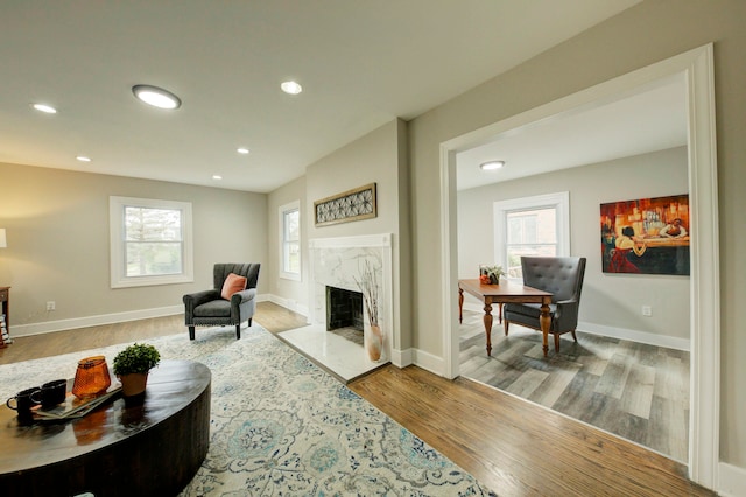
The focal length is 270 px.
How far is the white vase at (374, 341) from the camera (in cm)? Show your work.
Opposite edges: (374, 324), (374, 361)
Real size ≈ 37.7 cm
Apparent size = 361 - 324 = 37 px
Distance from the camera = focal length * real size / apparent size = 270 * 37.7 / 37 = 275.1 cm
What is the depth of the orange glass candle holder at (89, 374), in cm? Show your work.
Opposite edges: (90, 356), (90, 397)
Real size ≈ 21.7 cm
Apparent size = 397 - 356 = 41 px
Distance from the camera = focal length * real size / apparent size = 270 * 21.7 / 41 = 142.9 cm
